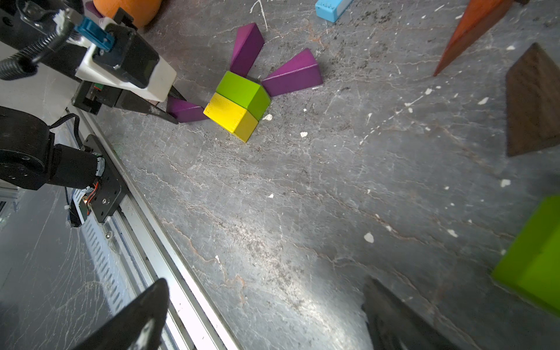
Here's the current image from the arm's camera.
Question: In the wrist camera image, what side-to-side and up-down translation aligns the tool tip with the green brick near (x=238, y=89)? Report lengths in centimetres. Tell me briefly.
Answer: 4.0 centimetres left and 6.9 centimetres up, roughly.

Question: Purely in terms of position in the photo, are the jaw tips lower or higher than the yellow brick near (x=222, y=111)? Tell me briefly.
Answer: The jaw tips are lower in the photo.

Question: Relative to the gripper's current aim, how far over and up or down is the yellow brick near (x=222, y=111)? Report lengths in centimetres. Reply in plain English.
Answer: Needs 5.8 centimetres left and 4.7 centimetres up to point at the yellow brick near (x=222, y=111).

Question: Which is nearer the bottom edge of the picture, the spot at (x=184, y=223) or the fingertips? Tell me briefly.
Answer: The fingertips are nearer the bottom of the picture than the spot at (x=184, y=223).

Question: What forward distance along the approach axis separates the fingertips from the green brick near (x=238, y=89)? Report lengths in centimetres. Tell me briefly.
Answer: I'd say 18.5 centimetres.

